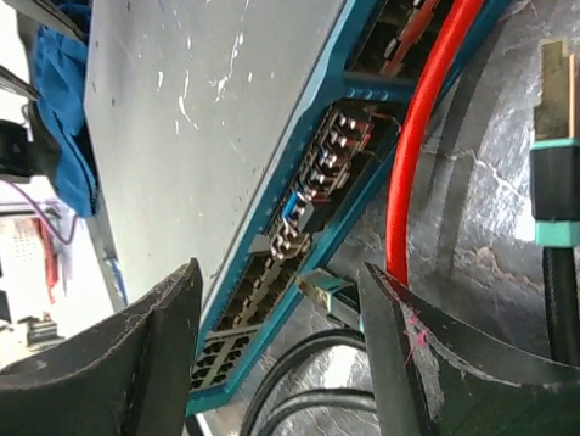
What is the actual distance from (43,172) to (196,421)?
0.517 metres

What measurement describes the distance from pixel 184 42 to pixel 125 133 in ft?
0.375

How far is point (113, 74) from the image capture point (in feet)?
1.033

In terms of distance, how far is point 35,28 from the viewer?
25.38 inches

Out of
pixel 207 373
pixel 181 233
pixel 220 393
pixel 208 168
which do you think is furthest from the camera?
pixel 220 393

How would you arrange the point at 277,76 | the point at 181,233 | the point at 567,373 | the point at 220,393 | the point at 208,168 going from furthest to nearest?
the point at 220,393 > the point at 181,233 > the point at 208,168 > the point at 277,76 > the point at 567,373

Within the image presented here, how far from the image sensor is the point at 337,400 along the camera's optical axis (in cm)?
17.6

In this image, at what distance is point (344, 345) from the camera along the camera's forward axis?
0.593 feet

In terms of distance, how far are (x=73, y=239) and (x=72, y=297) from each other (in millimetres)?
139

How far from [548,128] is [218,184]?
10.8 centimetres

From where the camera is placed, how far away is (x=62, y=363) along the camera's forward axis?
0.078 metres

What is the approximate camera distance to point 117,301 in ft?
1.773

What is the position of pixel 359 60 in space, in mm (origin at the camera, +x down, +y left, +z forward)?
(-40, -17, 120)

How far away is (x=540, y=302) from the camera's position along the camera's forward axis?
0.376ft

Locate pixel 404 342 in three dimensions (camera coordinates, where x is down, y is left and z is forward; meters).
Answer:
(0.026, -0.024, 0.099)

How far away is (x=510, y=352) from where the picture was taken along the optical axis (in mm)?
84

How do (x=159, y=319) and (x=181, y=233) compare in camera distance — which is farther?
(x=181, y=233)

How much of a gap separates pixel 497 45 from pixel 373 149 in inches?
1.67

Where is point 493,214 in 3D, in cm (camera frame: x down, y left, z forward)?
(-0.1, -5.3, 12.5)

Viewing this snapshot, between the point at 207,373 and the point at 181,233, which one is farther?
the point at 207,373

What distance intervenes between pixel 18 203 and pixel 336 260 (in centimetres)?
105.1

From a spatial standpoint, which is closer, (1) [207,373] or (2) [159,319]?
(2) [159,319]

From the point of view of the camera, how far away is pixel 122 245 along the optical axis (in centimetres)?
31.8
